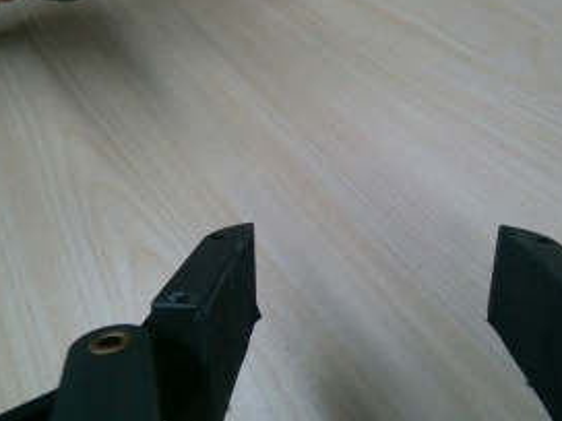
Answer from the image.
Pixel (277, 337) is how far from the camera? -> 13.5 centimeters
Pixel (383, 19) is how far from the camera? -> 20.9 centimeters
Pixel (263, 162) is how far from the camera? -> 17.6 centimeters
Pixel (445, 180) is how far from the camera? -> 15.1 centimeters
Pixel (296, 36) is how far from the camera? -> 21.7 centimeters
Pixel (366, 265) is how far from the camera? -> 14.1 centimeters
